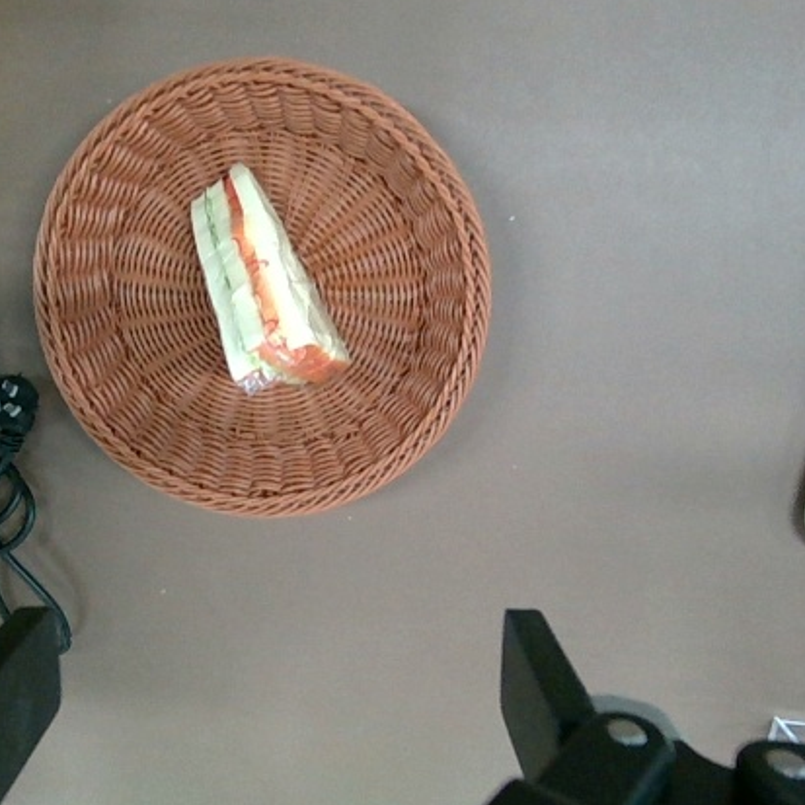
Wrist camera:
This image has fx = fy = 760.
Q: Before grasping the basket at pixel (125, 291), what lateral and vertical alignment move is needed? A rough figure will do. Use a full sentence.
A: In the wrist camera view, aligning the jaws with the basket takes a move of 137 mm to the left and 51 mm up.
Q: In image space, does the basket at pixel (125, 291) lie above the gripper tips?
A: Yes.
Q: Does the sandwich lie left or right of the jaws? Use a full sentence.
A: Relative to my fingers, the sandwich is on my left.
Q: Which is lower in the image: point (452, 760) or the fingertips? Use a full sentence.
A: In the image, point (452, 760) appears lower than the fingertips.
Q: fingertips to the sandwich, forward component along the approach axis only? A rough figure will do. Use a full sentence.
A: Counting only the direction the gripper points, the sandwich is ahead of the jaw tips by 282 mm.
